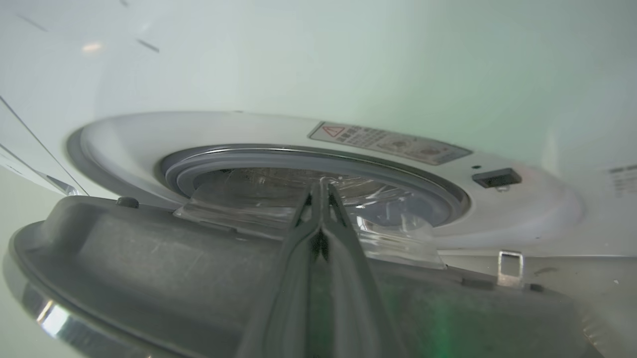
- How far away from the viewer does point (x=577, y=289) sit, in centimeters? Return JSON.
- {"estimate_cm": 41.5}
